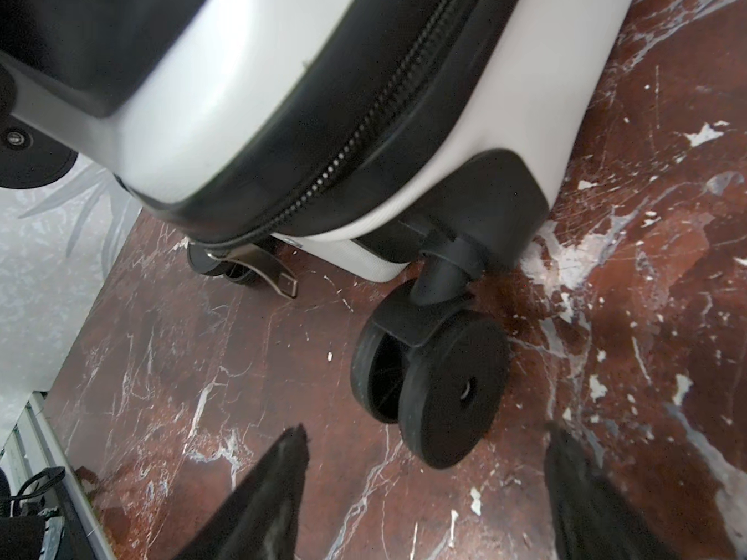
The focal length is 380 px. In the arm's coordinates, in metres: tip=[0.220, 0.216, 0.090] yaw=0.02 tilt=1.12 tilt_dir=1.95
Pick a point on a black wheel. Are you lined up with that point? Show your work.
Black wheel: at (457, 371)
Where the gripper would land, going straight down: (533, 454)
Gap right in the image ≈ -0.009 m
Gap up in the image ≈ 0.025 m
Image right, in the arm's axes = (cos(yaw), sin(yaw)) = (cos(0.02), sin(0.02)) = (1.000, 0.020)
Image up, in the arm's axes = (-sin(yaw), cos(yaw)) = (-0.020, 1.000)
Move = gap right × image right + gap up × image up = -0.009 × (1.000, 0.020) + 0.025 × (-0.020, 1.000) = (-0.009, 0.025) m
Goal = tip + move = (0.220, 0.216) + (-0.009, 0.025) = (0.211, 0.241) m
Length of the move = √((-0.009)² + 0.025²) = 0.027 m
Lined up (within 0.02 m)? 0.027 ≥ 0.02, so no
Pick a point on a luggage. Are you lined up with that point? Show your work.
Luggage: at (324, 71)
Where the gripper would land, going straight down: (533, 454)
Gap right in the image ≈ 0.017 m (measured parallel to the ground, though from here the point appears left of the landing spot)
Gap up in the image ≈ 0.063 m
Image right, in the arm's axes = (cos(yaw), sin(yaw)) = (cos(0.02), sin(0.02)) = (1.000, 0.020)
Image up, in the arm's axes = (-sin(yaw), cos(yaw)) = (-0.020, 1.000)
Move = gap right × image right + gap up × image up = 0.017 × (1.000, 0.020) + 0.063 × (-0.020, 1.000) = (0.016, 0.063) m
Goal = tip + move = (0.220, 0.216) + (0.016, 0.063) = (0.236, 0.279) m
Length of the move = √(0.016² + 0.063²) = 0.065 m
Lined up (within 0.02 m)? 0.065 ≥ 0.02, so no
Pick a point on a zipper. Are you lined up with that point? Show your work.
Zipper: at (409, 78)
Where the gripper would land, going straight down: (533, 454)
Gap right in the image ≈ 0.027 m (measured parallel to the ground, though from here the point appears left of the landing spot)
Gap up in the image ≈ 0.069 m
Image right, in the arm's axes = (cos(yaw), sin(yaw)) = (cos(0.02), sin(0.02)) = (1.000, 0.020)
Image up, in the arm's axes = (-sin(yaw), cos(yaw)) = (-0.020, 1.000)
Move = gap right × image right + gap up × image up = 0.027 × (1.000, 0.020) + 0.069 × (-0.020, 1.000) = (0.026, 0.070) m
Goal = tip + move = (0.220, 0.216) + (0.026, 0.070) = (0.246, 0.286) m
Length of the move = √(0.026² + 0.070²) = 0.075 m
Lined up (within 0.02 m)? 0.075 ≥ 0.02, so no
